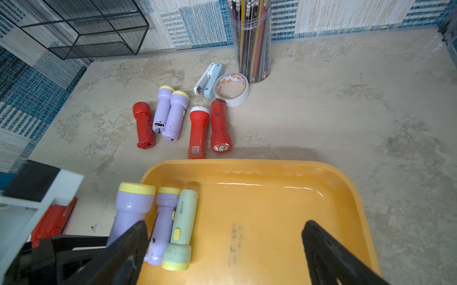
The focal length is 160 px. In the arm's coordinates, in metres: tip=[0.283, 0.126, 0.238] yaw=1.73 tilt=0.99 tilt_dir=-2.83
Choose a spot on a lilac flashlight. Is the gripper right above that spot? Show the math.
Lilac flashlight: pixel (164, 222)
Where the gripper would land: (255, 235)
Gap right in the image ~ -0.164 m
Gap up in the image ~ 0.020 m
Image right, in the arm's axes = (cos(yaw), sin(yaw)) = (cos(1.73), sin(1.73)) = (-0.159, 0.987)
Image up, in the arm's axes = (-sin(yaw), cos(yaw)) = (-0.987, -0.159)
Move = gap right * image right + gap up * image up = -0.164 * (-0.159, 0.987) + 0.020 * (-0.987, -0.159) = (0.006, -0.165) m
Goal = tip + move = (0.283, 0.126) + (0.006, -0.165) = (0.289, -0.039) m
Length of the move = sqrt(0.006**2 + (-0.165)**2) = 0.165 m
Lined up (within 0.02 m)? 0.165 >= 0.02, so no
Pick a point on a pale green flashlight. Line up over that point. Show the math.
Pale green flashlight: pixel (184, 222)
Where the gripper would land: (255, 235)
Gap right in the image ~ -0.122 m
Gap up in the image ~ 0.020 m
Image right, in the arm's axes = (cos(yaw), sin(yaw)) = (cos(1.73), sin(1.73)) = (-0.159, 0.987)
Image up, in the arm's axes = (-sin(yaw), cos(yaw)) = (-0.987, -0.159)
Move = gap right * image right + gap up * image up = -0.122 * (-0.159, 0.987) + 0.020 * (-0.987, -0.159) = (0.000, -0.124) m
Goal = tip + move = (0.283, 0.126) + (0.000, -0.124) = (0.283, 0.002) m
Length of the move = sqrt(0.000**2 + (-0.124)**2) = 0.124 m
Already lined up (within 0.02 m)? 0.124 >= 0.02, so no
